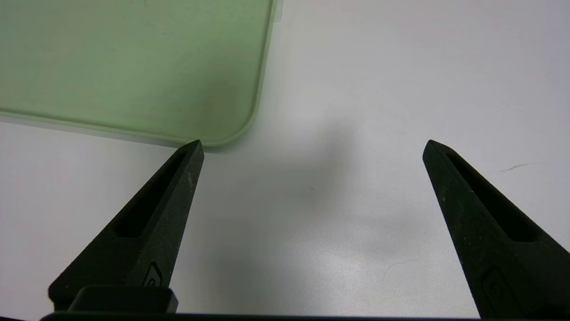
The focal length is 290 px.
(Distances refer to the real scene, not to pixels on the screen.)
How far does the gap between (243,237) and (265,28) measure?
0.164 meters

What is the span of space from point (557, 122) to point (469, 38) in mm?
94

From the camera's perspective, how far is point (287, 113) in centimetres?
22.5

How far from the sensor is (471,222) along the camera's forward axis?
82 millimetres

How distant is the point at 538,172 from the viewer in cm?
21.8

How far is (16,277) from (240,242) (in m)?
0.165

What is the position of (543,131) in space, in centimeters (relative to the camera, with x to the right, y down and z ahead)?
(19.9, -2.4, 22.2)

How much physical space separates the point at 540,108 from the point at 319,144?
0.177 meters

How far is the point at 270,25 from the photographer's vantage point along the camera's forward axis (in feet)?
0.757

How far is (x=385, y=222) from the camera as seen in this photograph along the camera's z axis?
0.701 feet

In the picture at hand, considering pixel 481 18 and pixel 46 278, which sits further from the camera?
pixel 481 18

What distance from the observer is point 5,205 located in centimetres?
21.6

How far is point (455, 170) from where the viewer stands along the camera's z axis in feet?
0.306

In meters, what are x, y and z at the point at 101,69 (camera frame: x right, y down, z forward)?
(-0.147, -0.073, 0.226)

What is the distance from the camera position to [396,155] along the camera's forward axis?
22.0 cm

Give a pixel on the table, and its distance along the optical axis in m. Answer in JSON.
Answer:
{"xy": [338, 200], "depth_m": 0.216}

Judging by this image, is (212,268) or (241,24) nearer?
(212,268)

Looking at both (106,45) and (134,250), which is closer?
(134,250)
